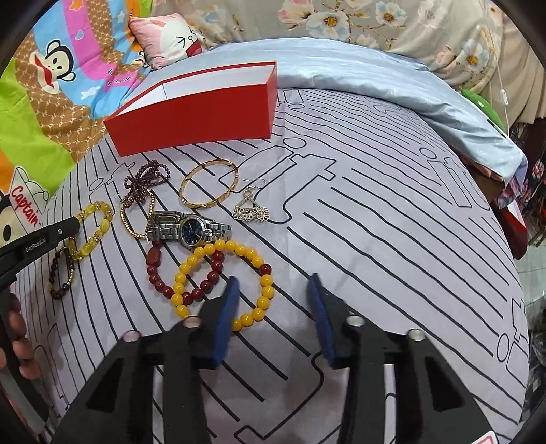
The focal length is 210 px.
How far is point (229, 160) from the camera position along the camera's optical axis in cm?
19.8

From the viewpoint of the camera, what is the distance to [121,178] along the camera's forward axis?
0.21m

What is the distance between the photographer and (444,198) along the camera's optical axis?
0.16 m

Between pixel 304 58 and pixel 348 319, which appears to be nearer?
pixel 348 319

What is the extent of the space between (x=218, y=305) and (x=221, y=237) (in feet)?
0.20

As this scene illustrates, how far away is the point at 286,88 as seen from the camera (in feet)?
1.12

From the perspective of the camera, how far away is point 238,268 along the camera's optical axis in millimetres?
136

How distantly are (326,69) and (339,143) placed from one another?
10.94 inches

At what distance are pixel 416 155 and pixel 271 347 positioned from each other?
0.26m

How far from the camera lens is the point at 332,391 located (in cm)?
8.8

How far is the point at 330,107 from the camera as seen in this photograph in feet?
0.92

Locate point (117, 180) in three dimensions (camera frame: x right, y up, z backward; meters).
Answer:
(-0.196, 0.062, -0.206)

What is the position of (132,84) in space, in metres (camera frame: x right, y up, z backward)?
(-0.417, 0.427, -0.405)

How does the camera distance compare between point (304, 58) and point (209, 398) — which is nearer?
point (209, 398)

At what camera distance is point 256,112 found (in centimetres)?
19.8

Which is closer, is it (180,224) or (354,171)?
(180,224)

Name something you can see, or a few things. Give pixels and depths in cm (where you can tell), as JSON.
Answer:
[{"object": "gold bangle", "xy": [208, 188]}, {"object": "gold chain", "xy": [131, 225]}, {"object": "orange bead bracelet", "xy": [262, 290]}, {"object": "red bead bracelet", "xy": [161, 285]}, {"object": "pink pillow", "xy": [167, 38]}, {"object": "light blue quilt", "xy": [375, 75], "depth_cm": 36.7}]

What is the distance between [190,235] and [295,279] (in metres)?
0.08
